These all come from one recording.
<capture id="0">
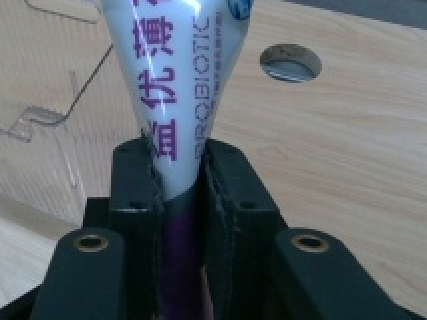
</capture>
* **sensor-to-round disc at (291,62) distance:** 38.0 cm.
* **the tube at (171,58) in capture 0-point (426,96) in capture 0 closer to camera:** The tube at (171,58) in capture 0.
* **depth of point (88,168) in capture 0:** 22.9 cm.
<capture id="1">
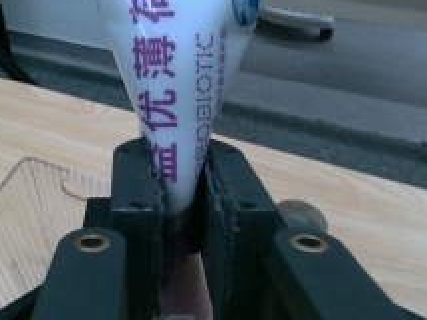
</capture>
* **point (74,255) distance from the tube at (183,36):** 4.0 cm.
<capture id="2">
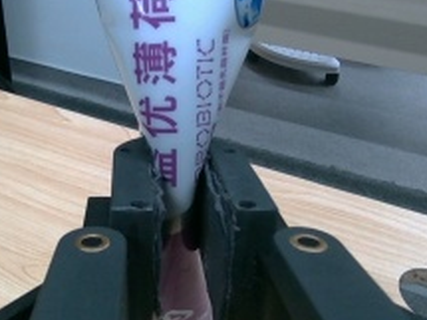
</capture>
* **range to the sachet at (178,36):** 7.3 cm.
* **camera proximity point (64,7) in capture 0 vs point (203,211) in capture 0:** Point (203,211) in capture 0.
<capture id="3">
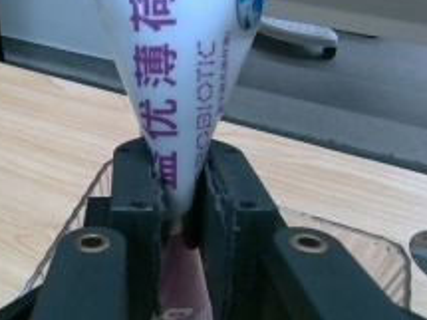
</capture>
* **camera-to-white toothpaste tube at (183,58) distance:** 7.4 cm.
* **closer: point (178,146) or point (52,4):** Point (178,146).
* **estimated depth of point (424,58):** 190.8 cm.
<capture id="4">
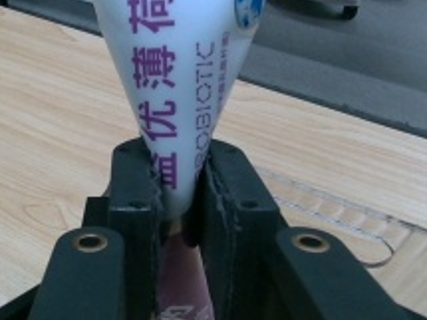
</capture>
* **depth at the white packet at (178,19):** 7.0 cm.
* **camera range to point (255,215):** 7.7 cm.
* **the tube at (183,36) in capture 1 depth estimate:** 7.3 cm.
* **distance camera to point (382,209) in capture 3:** 34.0 cm.
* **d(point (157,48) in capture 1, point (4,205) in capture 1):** 23.5 cm.
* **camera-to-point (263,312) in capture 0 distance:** 8.1 cm.
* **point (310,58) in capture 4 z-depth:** 151.3 cm.
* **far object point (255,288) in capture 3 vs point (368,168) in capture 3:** Point (368,168) in capture 3.
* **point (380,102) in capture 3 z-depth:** 161.2 cm.
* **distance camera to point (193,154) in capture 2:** 8.7 cm.
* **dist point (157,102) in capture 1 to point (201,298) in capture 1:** 4.7 cm.
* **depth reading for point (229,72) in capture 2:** 8.1 cm.
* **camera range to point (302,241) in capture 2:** 7.5 cm.
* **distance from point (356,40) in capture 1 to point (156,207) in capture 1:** 196.0 cm.
